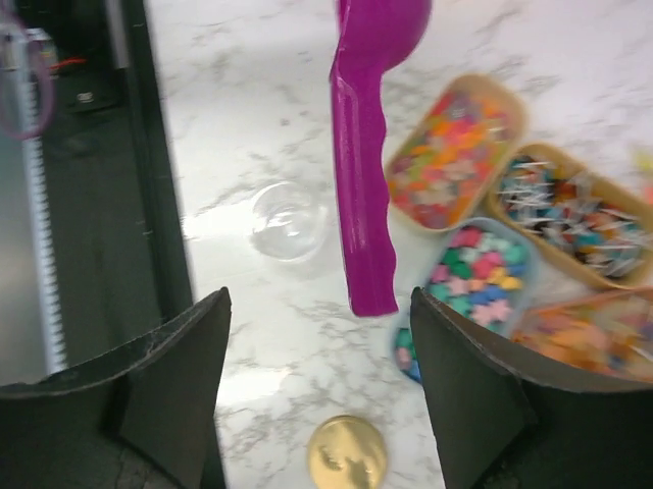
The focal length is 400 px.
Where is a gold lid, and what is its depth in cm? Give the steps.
Pixel: (348, 455)
Opposite edges: (308, 452), (386, 452)
Span in the image = 386 - 308 = 78 px
Physical span ≈ 8.1 cm
Depth = focal length × physical span / span in the image = 400 × 8.1 / 78 = 41.5 cm
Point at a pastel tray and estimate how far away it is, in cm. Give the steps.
Pixel: (439, 175)
Opposite edges: (417, 125), (491, 183)
Span in the image = √((491 - 417)² + (183 - 125)²) = 94 px
Physical span ≈ 10.4 cm
Depth = focal length × physical span / span in the image = 400 × 10.4 / 94 = 44.3 cm
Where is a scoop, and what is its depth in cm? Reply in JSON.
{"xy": [382, 31], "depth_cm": 16.5}
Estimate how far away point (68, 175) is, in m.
0.465
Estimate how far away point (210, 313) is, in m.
0.124
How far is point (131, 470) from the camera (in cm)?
7.3
